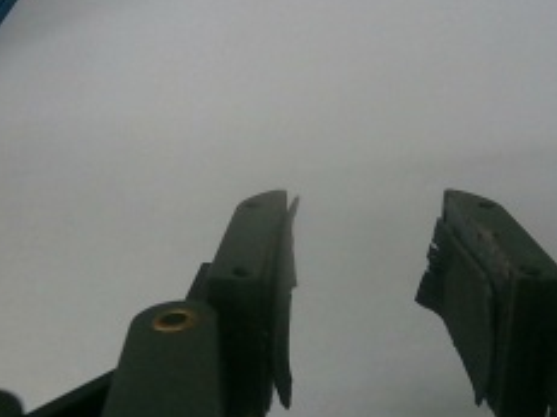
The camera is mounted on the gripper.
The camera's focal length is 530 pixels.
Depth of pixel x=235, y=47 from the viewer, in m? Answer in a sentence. Relative to the camera, pixel x=235, y=47 sits at a depth of 0.255 m.
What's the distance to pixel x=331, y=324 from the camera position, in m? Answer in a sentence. The distance between the lens and pixel x=331, y=324 is 0.155 m.
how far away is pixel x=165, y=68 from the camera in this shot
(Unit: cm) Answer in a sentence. In camera coordinates, pixel x=165, y=68 has a depth of 26.6 cm.
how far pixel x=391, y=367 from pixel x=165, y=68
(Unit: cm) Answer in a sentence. The segment joining pixel x=391, y=367 and pixel x=165, y=68 has a length of 19.0 cm.
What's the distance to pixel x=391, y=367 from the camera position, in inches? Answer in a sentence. The estimated depth of pixel x=391, y=367 from the camera is 5.5 in.
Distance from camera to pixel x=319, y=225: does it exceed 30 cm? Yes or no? No
